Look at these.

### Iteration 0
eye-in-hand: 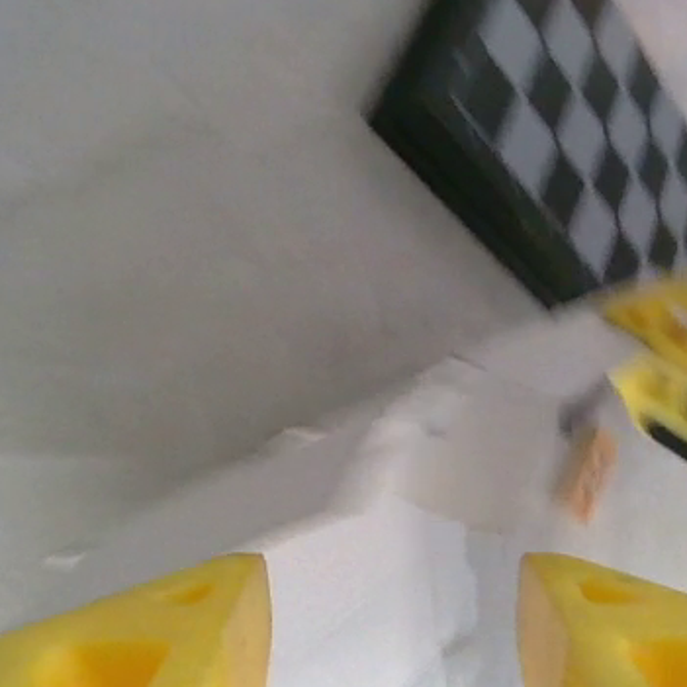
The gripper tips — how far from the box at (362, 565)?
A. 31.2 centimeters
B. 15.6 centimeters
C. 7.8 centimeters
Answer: A

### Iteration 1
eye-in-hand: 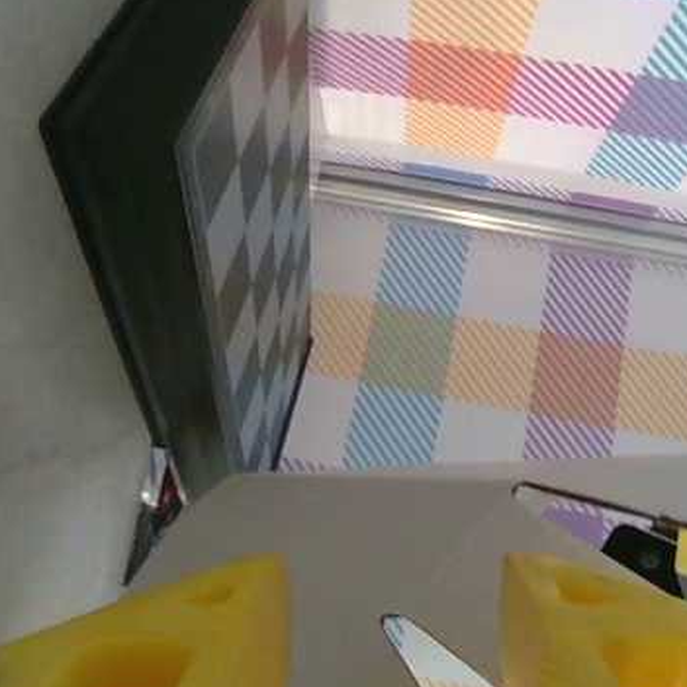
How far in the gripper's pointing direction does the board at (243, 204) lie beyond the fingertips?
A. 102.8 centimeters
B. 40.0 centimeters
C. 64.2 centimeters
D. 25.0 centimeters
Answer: D

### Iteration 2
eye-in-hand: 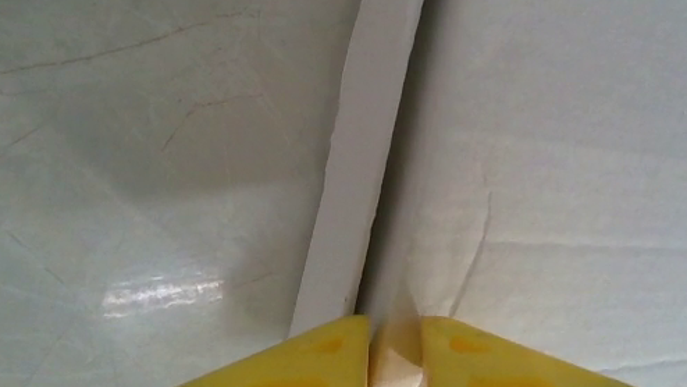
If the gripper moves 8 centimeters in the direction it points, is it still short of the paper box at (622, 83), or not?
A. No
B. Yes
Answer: A

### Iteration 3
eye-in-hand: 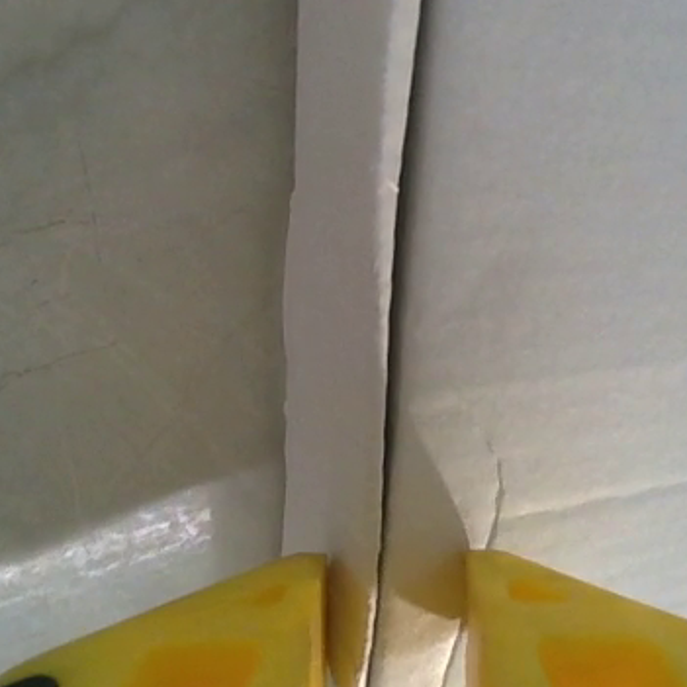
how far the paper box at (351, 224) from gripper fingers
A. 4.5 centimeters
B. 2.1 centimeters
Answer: A

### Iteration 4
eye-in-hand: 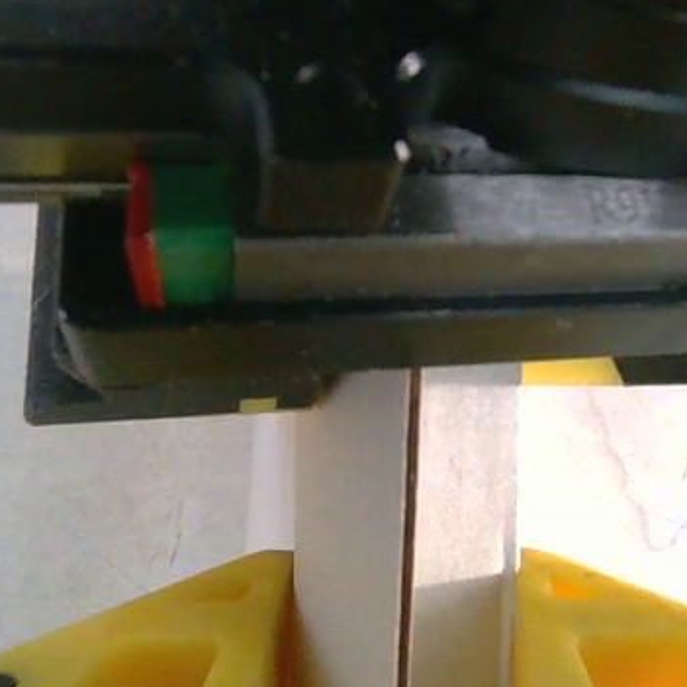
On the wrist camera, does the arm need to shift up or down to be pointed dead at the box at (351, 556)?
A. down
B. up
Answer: B
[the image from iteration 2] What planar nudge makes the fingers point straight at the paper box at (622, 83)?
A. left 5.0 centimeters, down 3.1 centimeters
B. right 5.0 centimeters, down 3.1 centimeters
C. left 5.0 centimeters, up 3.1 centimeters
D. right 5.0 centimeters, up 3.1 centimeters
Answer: D
